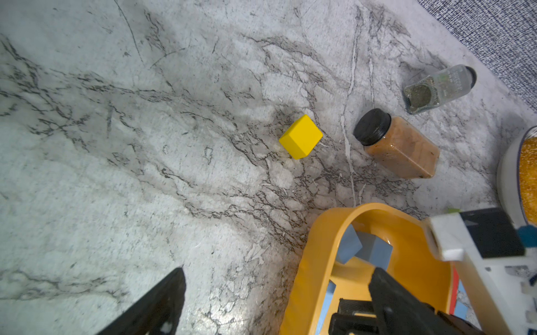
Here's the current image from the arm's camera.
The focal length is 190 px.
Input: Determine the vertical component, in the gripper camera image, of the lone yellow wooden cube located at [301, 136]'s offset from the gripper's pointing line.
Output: 0.032 meters up.
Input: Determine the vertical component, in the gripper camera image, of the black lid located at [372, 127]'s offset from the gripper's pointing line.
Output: 0.032 meters up.
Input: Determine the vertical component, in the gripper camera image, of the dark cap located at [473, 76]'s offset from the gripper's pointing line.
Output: 0.081 meters up.
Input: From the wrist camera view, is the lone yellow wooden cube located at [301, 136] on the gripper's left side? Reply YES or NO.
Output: NO
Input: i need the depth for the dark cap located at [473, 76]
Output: It's about 0.275 meters away.
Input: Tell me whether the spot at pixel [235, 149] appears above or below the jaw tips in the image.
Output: The spot at pixel [235, 149] appears above the jaw tips in the image.
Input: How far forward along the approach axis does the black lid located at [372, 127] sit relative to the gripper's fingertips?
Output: 0.151 meters ahead.
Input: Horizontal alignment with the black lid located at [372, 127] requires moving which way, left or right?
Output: Going by the photo, right.
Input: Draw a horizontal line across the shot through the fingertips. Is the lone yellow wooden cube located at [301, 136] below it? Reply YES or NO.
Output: NO.
